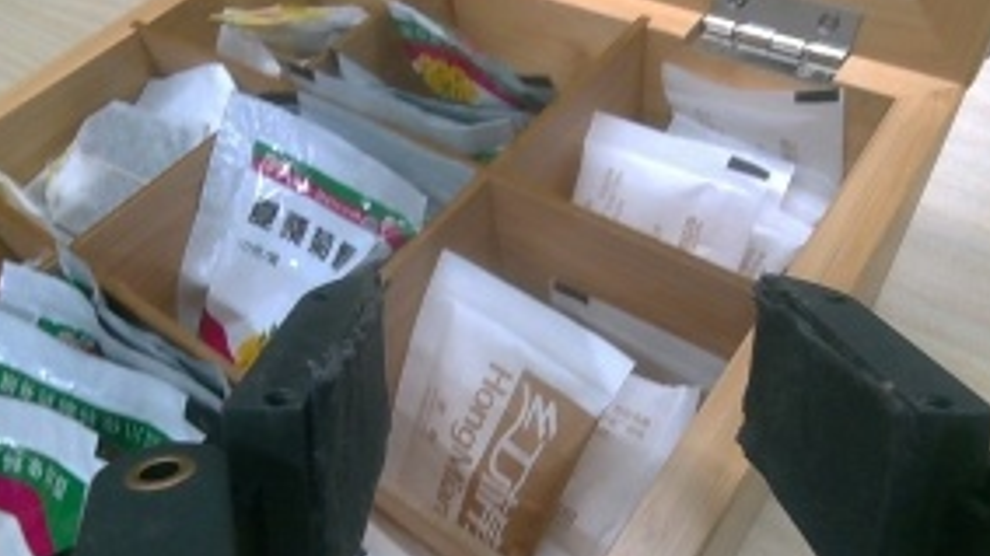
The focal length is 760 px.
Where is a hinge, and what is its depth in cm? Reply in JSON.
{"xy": [764, 26], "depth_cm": 19.6}
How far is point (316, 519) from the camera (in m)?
0.071
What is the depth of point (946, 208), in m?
0.248
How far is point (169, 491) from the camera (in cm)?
6.3
